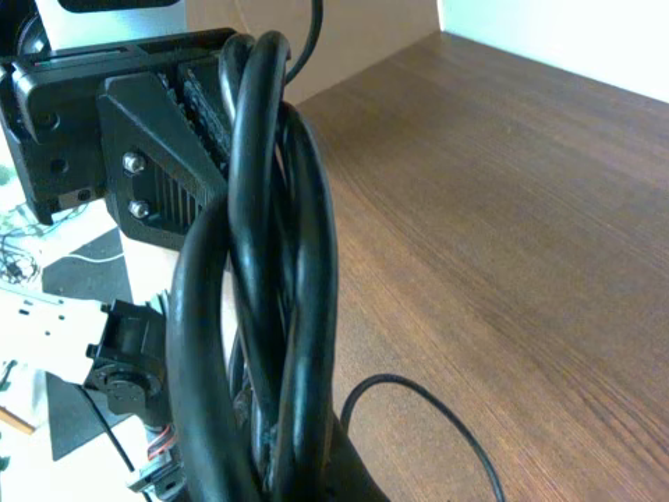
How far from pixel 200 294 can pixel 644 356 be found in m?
0.499

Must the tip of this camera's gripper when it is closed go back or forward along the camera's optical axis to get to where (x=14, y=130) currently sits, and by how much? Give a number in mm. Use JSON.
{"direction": "forward", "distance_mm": 47}

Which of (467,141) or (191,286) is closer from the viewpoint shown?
(191,286)

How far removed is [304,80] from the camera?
97.3 centimetres

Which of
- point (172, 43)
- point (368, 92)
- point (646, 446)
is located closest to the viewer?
point (172, 43)

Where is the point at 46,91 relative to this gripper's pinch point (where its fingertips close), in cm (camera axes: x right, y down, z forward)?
(-8.2, -8.6, 4.1)

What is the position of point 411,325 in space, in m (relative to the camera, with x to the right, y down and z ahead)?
(0.088, 0.086, 0.534)

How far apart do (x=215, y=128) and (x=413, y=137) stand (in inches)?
26.59

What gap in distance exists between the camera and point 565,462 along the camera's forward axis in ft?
1.326

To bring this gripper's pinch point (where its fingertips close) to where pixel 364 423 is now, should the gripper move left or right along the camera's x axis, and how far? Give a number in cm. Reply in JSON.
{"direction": "right", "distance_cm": 3.9}

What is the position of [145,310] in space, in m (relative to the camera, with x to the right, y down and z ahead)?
(-0.191, 0.060, 0.440)

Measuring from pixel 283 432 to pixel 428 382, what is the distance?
0.436 metres

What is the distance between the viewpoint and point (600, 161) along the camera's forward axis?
2.099ft

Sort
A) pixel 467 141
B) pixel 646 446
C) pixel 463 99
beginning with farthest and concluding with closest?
pixel 463 99 > pixel 467 141 > pixel 646 446

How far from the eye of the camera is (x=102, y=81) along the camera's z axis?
0.472 ft

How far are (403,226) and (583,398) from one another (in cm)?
30.1

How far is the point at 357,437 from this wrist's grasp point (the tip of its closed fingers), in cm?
39.8

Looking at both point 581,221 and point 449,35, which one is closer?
point 581,221

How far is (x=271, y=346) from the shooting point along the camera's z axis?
3.16 inches

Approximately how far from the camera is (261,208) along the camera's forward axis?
0.264ft

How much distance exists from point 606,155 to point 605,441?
0.398 metres

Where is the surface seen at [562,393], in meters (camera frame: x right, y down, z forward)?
(0.212, 0.134, 0.444)

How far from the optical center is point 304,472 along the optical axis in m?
0.068

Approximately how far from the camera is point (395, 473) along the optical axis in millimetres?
428

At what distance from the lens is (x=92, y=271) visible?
2.167 m

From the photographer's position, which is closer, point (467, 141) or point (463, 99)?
point (467, 141)

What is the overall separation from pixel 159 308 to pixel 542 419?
1.596ft
